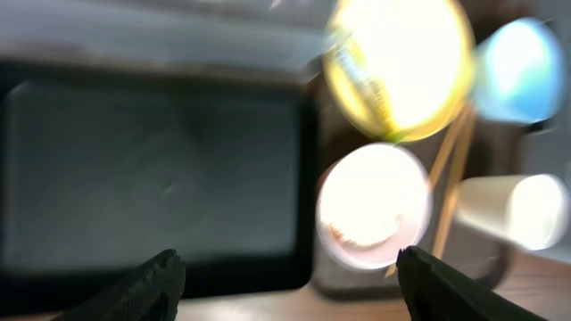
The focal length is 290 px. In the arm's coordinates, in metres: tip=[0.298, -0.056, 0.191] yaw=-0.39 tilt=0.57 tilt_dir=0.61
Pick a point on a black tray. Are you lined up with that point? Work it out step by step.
Black tray: at (157, 163)
Going straight down, the gripper lands at: (220, 198)
Offset right in the image ≈ -0.057 m
Offset up in the image ≈ 0.034 m
Image right, in the arm's axes = (cos(yaw), sin(yaw)) = (cos(-0.39), sin(-0.39)) = (0.925, -0.380)
Image up, in the arm's axes = (-sin(yaw), cos(yaw)) = (0.380, 0.925)
Move = offset right · image right + offset up · image up = -0.057 · (0.925, -0.380) + 0.034 · (0.380, 0.925) = (-0.040, 0.053) m
New position = tip + move = (0.298, -0.056) + (-0.040, 0.053) = (0.258, -0.003) m
Distance to move = √((-0.040)² + 0.053²) = 0.066 m
Lined up (within 0.02 m)? 0.066 ≥ 0.02, so no
